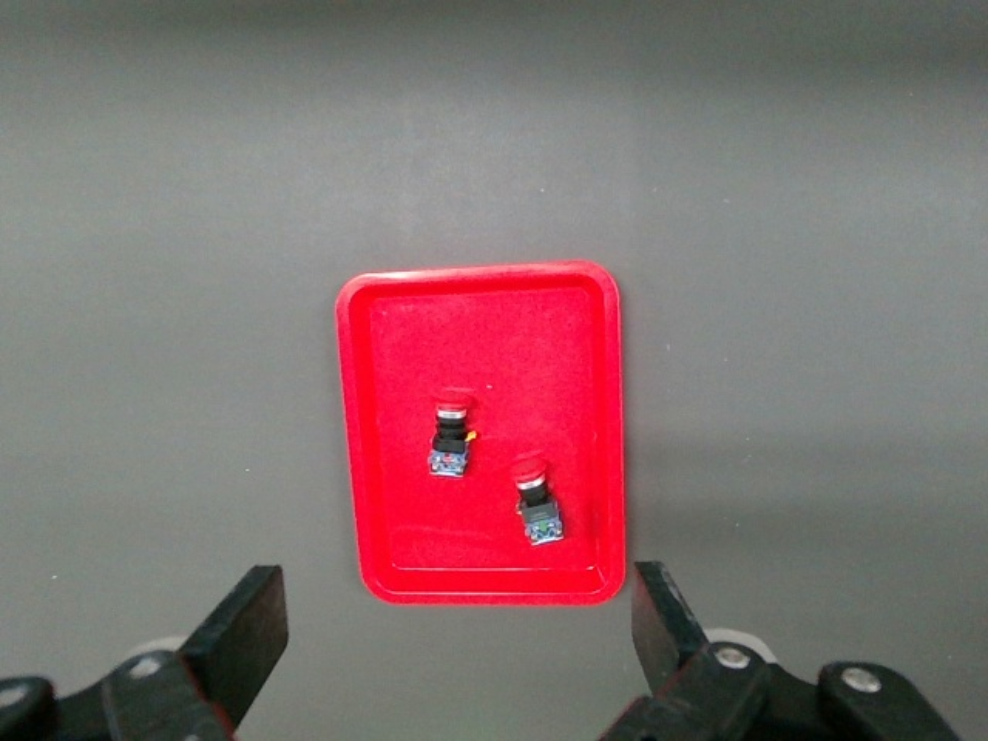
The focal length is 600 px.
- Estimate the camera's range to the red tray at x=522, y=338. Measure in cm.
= 57.9
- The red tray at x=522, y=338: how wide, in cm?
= 26.7
